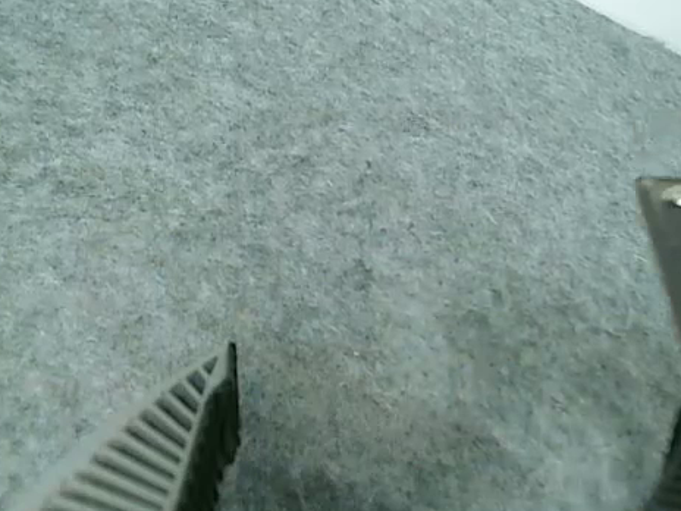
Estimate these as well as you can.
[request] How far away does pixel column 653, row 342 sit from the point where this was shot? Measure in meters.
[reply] Roughly 0.283 meters
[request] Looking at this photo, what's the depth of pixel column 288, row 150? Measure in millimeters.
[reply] Roughly 254 millimeters
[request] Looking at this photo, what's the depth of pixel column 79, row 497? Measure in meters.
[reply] Roughly 0.085 meters
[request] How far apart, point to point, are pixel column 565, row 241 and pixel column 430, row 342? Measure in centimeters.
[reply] Roughly 9.8 centimeters
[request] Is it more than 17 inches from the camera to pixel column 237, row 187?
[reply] No
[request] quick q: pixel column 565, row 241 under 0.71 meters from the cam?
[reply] Yes
